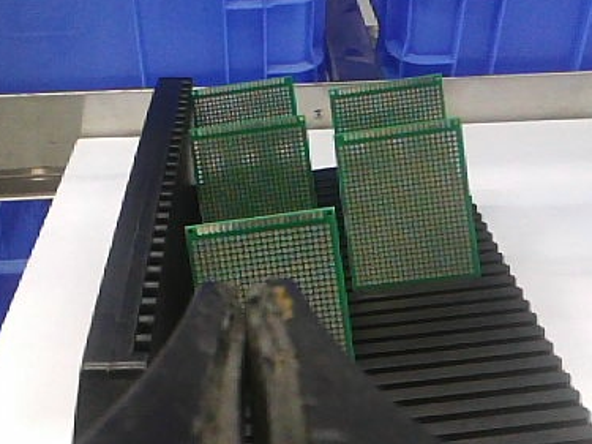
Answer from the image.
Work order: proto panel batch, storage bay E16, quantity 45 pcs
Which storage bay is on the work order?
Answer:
The work order lists storage bay E16.
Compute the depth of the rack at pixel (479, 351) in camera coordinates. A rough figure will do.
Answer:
34 cm from the camera.
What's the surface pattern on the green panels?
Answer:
They're covered in a regular grid of small dots.
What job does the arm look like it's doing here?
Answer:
Loading or unloading a slotted holder
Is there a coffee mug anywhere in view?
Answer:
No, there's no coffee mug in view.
